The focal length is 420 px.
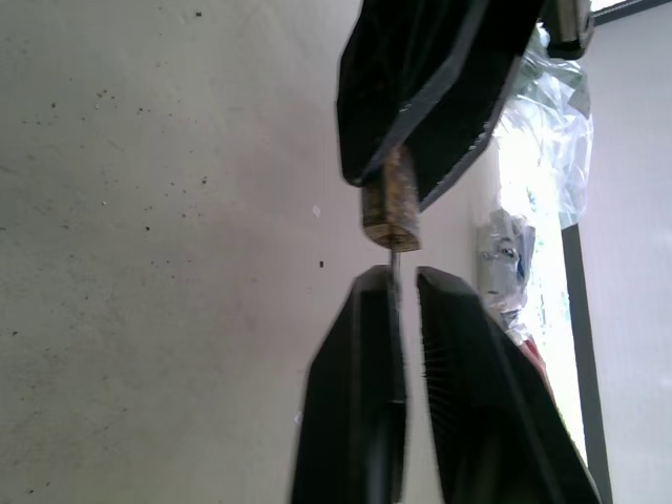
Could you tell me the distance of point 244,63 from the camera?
0.18m

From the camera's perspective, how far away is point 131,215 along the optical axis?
0.421 ft

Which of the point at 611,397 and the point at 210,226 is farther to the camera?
the point at 611,397

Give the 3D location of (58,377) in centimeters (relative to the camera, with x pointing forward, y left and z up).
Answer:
(10.4, 7.0, -3.2)

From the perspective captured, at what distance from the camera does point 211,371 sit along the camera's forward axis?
5.84 inches

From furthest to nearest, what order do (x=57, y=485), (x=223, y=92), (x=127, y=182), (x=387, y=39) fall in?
(x=223, y=92) → (x=127, y=182) → (x=57, y=485) → (x=387, y=39)

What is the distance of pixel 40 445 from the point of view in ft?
0.33

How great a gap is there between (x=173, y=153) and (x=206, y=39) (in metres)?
0.06

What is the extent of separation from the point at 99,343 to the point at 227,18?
0.14 meters

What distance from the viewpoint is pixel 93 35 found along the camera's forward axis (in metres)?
0.12

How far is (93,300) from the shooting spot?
0.375 feet

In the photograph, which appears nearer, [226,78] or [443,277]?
[443,277]

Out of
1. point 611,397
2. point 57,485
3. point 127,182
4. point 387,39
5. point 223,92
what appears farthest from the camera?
point 611,397

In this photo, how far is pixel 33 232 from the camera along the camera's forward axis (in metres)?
0.10

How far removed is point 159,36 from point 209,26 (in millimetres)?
29

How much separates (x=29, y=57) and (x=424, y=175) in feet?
0.36

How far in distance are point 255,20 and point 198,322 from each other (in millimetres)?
140

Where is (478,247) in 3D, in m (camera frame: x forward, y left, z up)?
(0.470, -0.168, 0.005)

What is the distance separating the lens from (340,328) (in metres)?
0.07

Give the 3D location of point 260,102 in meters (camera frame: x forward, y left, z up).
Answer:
(0.189, 0.032, 0.068)

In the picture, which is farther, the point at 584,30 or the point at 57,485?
the point at 584,30

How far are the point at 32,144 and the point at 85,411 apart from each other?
72mm

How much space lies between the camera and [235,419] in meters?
0.15
